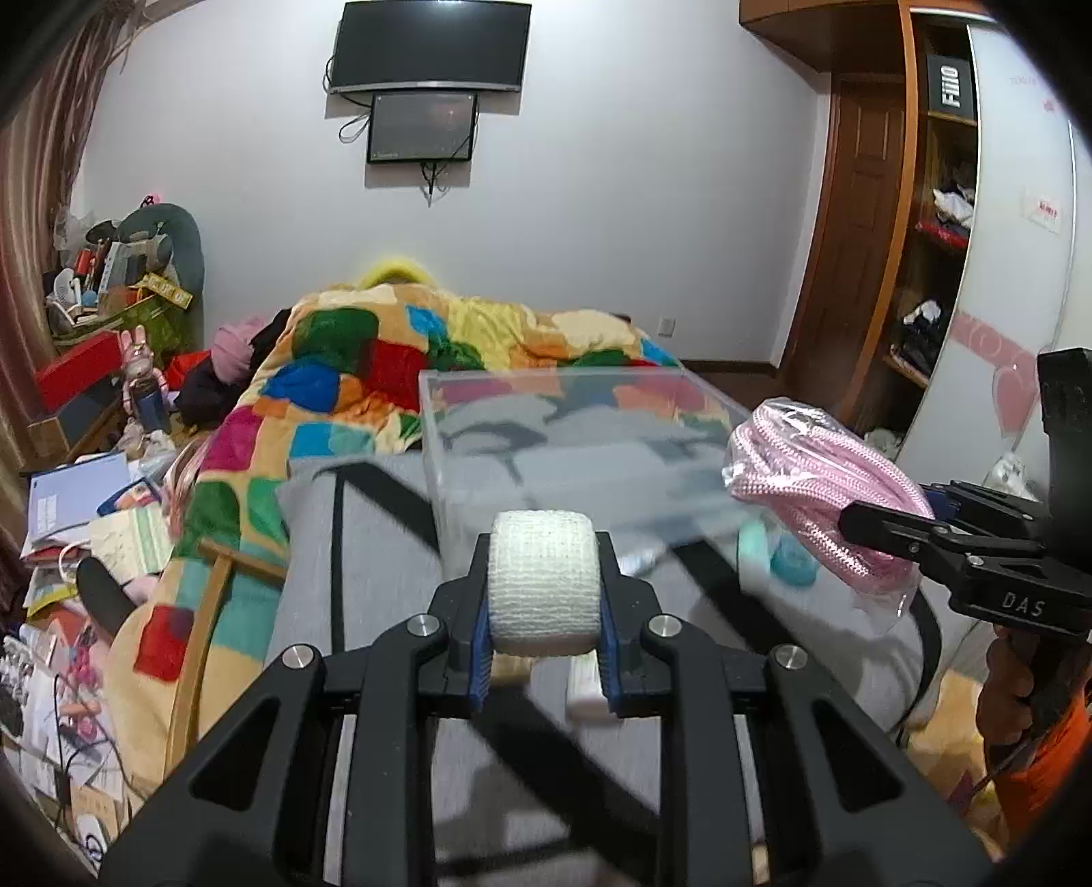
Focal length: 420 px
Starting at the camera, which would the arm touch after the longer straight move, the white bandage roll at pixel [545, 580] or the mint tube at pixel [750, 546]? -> the mint tube
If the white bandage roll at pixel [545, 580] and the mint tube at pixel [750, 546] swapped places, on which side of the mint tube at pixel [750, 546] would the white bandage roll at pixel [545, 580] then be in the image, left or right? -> right
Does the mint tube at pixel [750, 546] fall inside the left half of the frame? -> no
